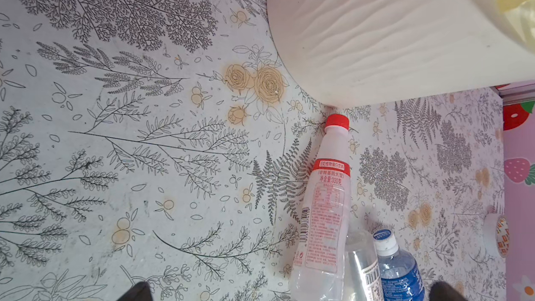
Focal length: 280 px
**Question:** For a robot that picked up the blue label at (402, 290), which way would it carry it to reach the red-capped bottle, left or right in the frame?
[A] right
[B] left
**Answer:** B

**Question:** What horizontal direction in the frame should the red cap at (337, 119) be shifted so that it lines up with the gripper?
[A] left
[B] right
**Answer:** A

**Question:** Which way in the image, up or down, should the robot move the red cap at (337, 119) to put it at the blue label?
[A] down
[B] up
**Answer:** A

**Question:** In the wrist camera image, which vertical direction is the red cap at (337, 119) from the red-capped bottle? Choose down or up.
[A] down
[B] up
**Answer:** B

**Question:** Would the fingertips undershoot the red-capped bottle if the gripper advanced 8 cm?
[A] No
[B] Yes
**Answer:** B

